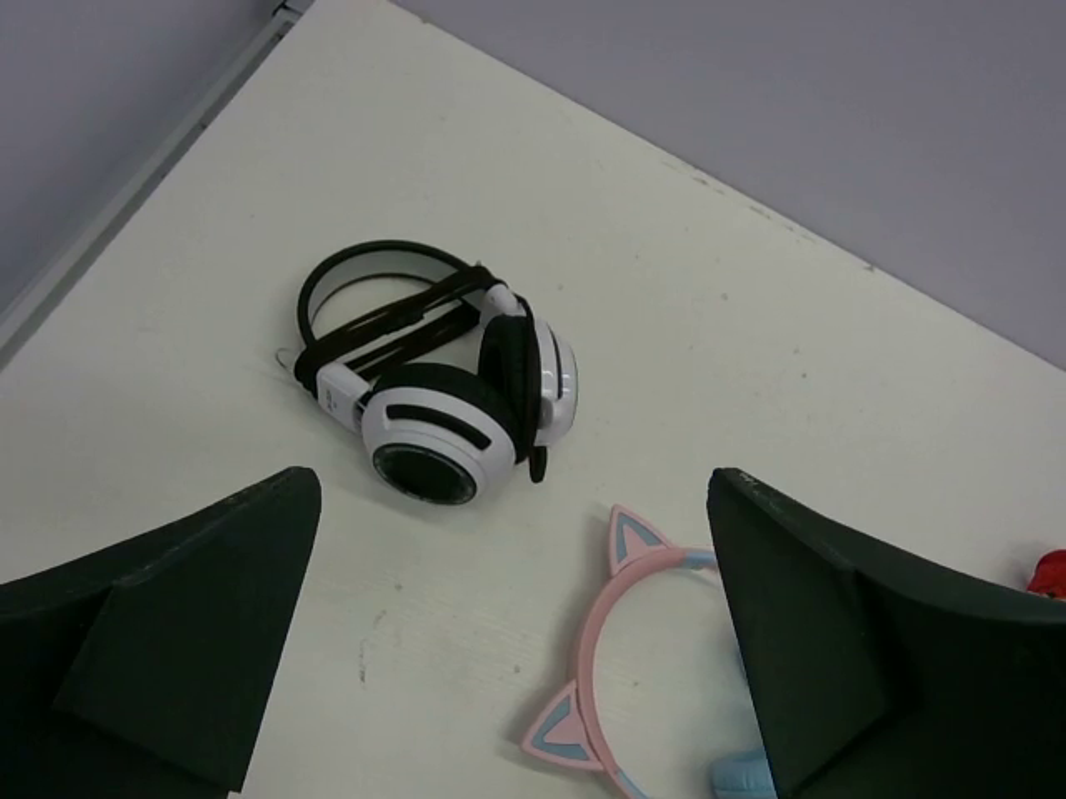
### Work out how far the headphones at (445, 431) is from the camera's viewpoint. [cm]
36.5 cm.

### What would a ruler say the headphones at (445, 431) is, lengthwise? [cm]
21.3 cm.

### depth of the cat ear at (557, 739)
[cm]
40.1 cm.

